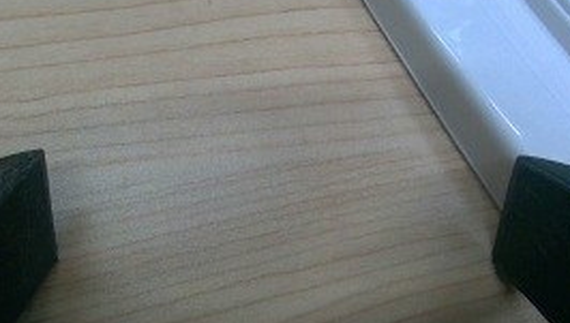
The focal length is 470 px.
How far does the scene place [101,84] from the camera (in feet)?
0.366

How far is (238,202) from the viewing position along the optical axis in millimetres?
103

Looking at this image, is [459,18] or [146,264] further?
[459,18]

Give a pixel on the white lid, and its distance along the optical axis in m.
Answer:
(528, 28), 0.121 m

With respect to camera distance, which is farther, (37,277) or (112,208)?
(112,208)

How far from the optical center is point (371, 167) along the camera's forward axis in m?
0.110

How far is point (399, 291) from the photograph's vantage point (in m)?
0.099

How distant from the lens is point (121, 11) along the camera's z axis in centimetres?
12.1

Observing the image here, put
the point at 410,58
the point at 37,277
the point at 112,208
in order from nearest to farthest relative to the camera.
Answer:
the point at 37,277 < the point at 112,208 < the point at 410,58

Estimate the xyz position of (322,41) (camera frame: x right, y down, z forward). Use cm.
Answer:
(0.9, -3.1, 12.4)

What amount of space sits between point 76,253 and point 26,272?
0.067 ft

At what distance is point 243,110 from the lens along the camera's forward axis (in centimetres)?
11.3

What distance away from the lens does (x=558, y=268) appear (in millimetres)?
76

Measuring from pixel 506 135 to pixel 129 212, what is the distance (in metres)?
0.084

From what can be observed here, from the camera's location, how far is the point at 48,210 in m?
0.080

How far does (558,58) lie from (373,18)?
1.76 inches

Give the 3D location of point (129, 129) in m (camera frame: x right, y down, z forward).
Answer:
(-0.037, -0.008, 0.107)

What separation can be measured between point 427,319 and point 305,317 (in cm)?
2.4
